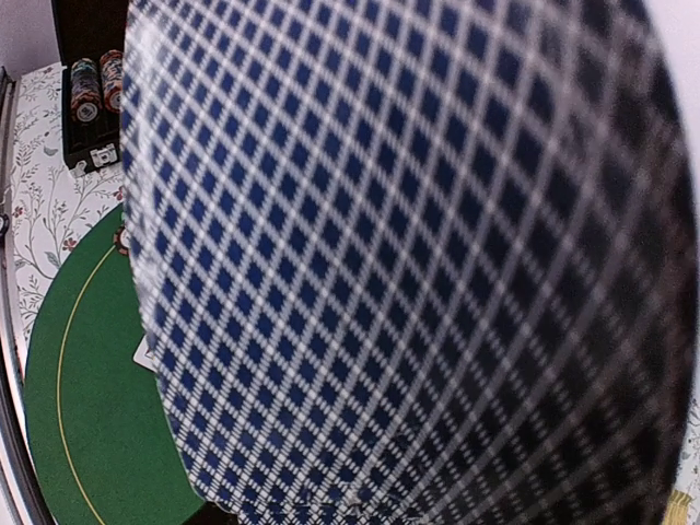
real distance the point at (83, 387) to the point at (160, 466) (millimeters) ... 88
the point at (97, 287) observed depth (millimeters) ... 272
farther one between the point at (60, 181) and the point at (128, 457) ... point at (60, 181)
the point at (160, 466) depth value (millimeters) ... 219
